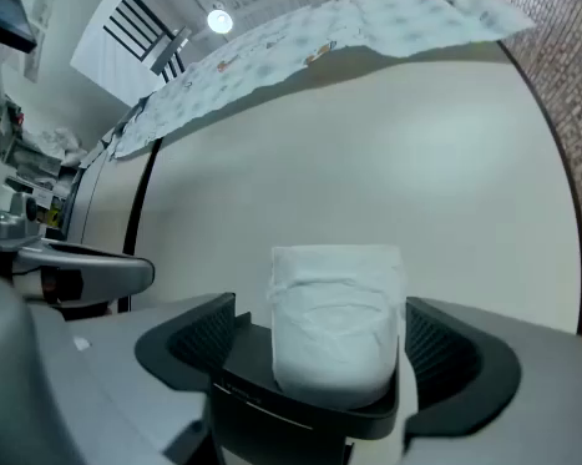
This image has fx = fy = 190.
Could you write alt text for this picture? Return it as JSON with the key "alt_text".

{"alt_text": "A black gripper holds a soft-looking white bundle in front of a plain pale surface, with a patterned cloth along its far edge."}

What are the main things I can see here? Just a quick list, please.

black gripper, white bundle, patterned cloth, pale flat surface

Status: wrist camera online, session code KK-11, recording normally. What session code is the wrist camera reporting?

The session code is KK-11.

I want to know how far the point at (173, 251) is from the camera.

14.1 inches

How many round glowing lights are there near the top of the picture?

There is one round glowing light.

